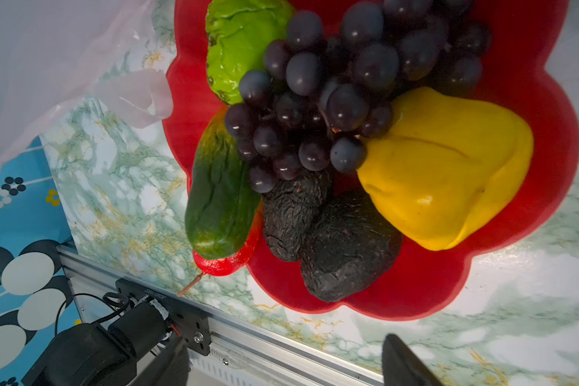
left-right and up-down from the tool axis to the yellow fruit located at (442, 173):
right 2.7 in; up 1.9 in
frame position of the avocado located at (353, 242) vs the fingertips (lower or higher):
higher
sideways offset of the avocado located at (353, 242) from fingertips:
right 1.8 in
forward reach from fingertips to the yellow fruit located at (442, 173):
1.6 in
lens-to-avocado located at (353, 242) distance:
6.4 in
